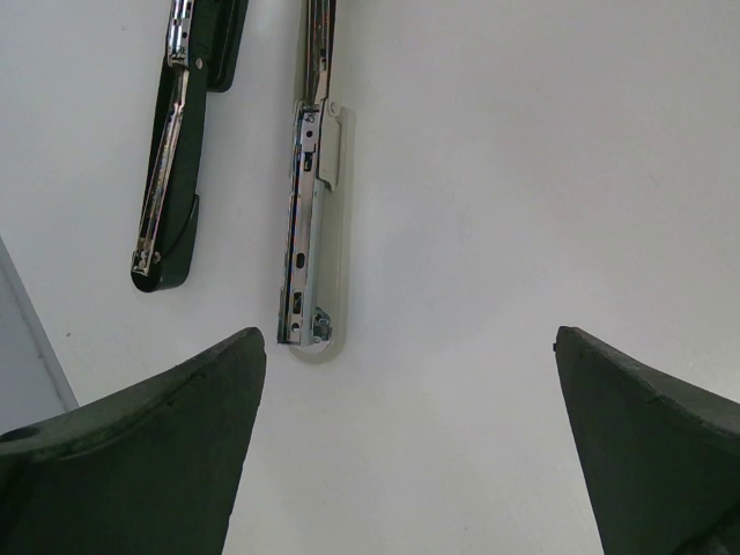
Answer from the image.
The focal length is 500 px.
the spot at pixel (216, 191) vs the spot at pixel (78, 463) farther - the spot at pixel (216, 191)
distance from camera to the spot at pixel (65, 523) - 6.8 centimeters
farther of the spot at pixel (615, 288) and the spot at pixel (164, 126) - the spot at pixel (164, 126)
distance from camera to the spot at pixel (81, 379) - 37.5 centimeters
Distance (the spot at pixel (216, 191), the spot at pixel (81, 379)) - 17.2 centimeters
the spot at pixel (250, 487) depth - 32.1 centimeters
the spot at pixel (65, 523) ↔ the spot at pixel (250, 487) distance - 27.5 centimeters
